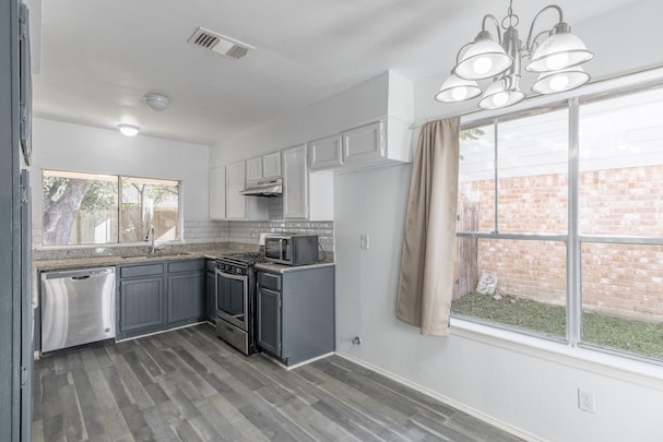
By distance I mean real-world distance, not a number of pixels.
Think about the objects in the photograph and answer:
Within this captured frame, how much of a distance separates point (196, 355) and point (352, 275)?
1.78 meters

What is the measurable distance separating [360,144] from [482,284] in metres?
1.46

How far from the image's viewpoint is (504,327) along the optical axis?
7.79 ft

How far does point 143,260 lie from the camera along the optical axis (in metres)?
3.89

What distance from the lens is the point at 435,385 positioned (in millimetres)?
2589

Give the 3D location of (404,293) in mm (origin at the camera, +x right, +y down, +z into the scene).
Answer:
(600, 593, 2730)

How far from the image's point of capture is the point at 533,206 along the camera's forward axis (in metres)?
2.22

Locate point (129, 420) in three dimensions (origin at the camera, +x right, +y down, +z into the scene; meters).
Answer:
(-1.39, 1.38, 2.27)

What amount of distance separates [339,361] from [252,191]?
2.12m

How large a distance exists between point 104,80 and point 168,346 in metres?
2.66

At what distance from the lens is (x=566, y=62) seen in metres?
1.24

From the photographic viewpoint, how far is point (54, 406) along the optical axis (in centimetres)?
242

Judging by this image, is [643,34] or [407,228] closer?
[643,34]

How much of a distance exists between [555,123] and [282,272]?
2.34 m

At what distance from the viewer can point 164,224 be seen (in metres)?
4.75

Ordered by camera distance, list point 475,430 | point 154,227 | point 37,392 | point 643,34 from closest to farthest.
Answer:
point 643,34
point 475,430
point 37,392
point 154,227

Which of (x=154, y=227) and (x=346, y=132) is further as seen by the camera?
(x=154, y=227)

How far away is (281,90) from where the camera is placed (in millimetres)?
3010

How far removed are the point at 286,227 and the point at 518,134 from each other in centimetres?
264

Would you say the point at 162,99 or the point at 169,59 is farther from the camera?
the point at 162,99

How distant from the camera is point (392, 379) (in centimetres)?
287

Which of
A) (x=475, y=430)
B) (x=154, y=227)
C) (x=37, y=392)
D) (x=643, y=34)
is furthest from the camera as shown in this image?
(x=154, y=227)

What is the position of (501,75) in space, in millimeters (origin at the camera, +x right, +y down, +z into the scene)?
(766, -653, 1511)
